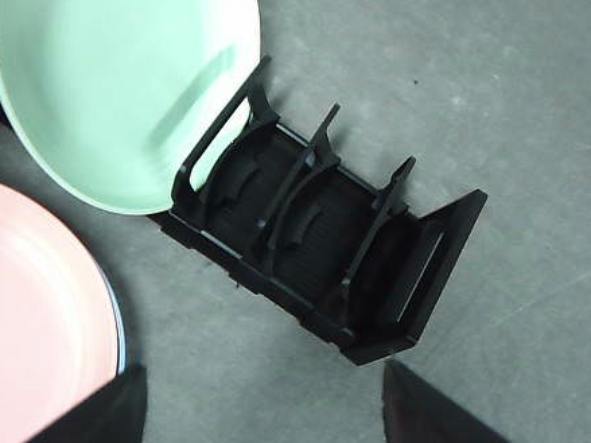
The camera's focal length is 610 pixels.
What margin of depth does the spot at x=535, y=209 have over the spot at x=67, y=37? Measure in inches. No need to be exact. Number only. 7
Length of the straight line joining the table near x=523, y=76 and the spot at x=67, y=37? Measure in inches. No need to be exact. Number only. 16
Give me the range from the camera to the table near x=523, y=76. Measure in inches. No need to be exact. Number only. 22
